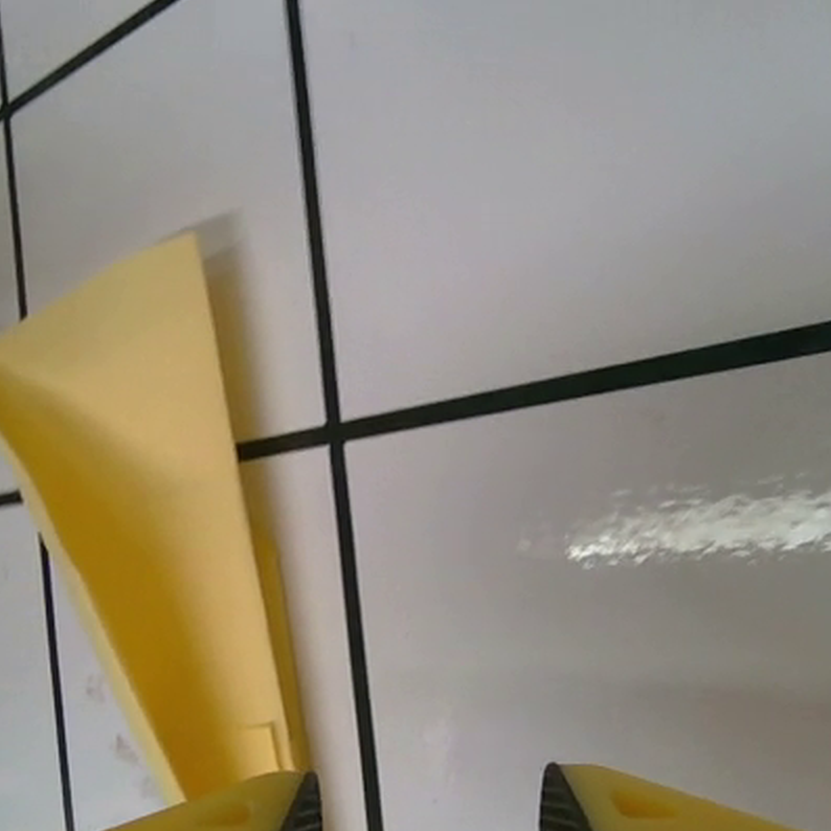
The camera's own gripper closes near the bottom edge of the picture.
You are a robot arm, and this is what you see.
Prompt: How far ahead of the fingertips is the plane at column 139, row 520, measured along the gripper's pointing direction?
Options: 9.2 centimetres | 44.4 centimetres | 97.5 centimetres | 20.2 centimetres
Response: 9.2 centimetres

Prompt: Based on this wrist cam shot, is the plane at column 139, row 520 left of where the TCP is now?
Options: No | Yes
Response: Yes

